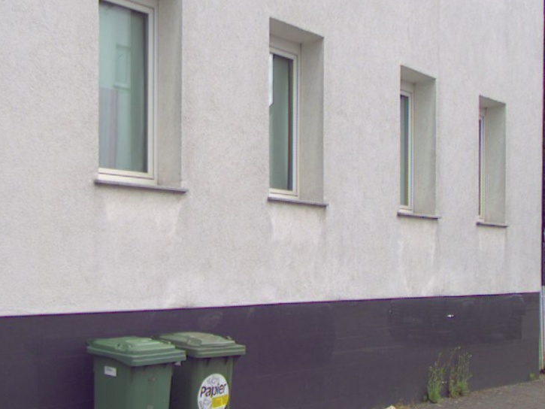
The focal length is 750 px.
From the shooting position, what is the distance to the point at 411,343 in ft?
26.4

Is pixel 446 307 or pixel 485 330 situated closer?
pixel 446 307

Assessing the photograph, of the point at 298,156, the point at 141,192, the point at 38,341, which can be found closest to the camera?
the point at 38,341

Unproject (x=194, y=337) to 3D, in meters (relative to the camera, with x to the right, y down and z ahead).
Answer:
(-0.52, 0.85, 4.92)

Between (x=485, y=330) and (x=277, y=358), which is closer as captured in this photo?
(x=277, y=358)

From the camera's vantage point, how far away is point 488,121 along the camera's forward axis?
407 inches

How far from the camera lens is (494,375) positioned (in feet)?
31.3

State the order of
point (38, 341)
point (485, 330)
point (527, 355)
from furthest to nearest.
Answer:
point (527, 355)
point (485, 330)
point (38, 341)

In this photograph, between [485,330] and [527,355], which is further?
[527,355]

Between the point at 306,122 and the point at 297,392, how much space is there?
2.40 m

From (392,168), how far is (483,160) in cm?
274

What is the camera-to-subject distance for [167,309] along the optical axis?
17.6 ft

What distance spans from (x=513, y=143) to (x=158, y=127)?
20.1 ft

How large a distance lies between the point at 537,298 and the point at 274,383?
562 cm

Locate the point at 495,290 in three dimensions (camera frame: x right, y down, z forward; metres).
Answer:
(2.66, 1.04, 9.66)

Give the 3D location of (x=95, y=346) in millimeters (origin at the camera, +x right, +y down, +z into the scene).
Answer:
(-1118, 864, 4572)

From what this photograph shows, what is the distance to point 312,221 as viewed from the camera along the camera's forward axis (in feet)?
22.5

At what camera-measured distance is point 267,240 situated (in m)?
6.33

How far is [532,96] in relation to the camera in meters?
10.7

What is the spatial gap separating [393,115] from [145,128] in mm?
3065

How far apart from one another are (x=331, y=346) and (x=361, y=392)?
2.35 ft

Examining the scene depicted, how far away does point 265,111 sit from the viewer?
6.37 metres

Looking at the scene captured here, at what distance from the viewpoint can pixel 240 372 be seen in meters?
5.95
